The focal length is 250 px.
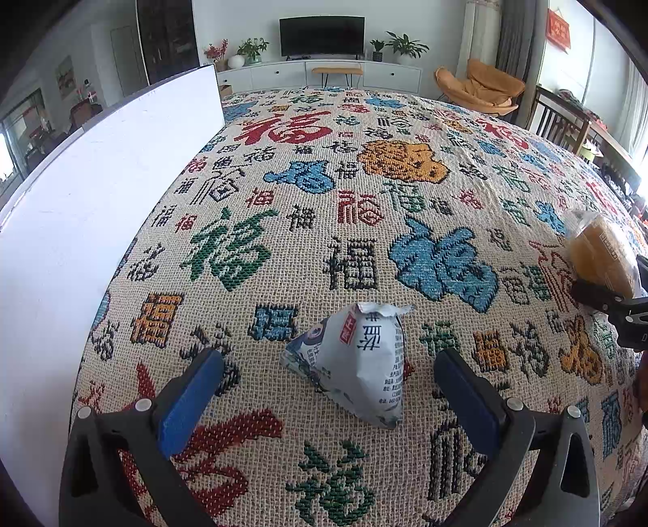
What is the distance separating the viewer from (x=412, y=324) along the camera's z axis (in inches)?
4.74

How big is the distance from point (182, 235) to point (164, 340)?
0.082 meters

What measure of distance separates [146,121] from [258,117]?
0.198m

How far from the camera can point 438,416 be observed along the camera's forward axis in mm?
93

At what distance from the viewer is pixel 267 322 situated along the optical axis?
0.121m

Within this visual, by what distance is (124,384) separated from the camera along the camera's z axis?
0.096 m

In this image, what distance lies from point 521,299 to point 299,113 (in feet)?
1.128

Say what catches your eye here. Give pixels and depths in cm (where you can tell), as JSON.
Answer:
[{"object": "orange chair", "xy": [481, 89]}, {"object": "white board", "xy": [101, 202]}, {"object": "television", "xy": [321, 36]}, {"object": "low white cabinet", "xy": [291, 74], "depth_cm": 189.0}, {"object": "woven cloth", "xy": [364, 202], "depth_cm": 17.6}, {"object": "small white pouch", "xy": [357, 365], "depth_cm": 8.3}]

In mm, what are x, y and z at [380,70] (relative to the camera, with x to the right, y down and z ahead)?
(534, -2089, 1806)

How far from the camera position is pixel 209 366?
0.092 metres

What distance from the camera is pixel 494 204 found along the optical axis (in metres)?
0.180

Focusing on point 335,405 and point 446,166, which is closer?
point 335,405

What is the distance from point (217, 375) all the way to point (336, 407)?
5.4 cm

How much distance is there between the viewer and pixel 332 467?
0.082 meters

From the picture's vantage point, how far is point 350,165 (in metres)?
0.206

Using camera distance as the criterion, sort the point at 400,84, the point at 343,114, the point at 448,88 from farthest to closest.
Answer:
1. the point at 400,84
2. the point at 448,88
3. the point at 343,114

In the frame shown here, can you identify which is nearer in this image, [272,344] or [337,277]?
[272,344]

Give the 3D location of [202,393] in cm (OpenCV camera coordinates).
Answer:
(-5.0, 4.5, 8.3)
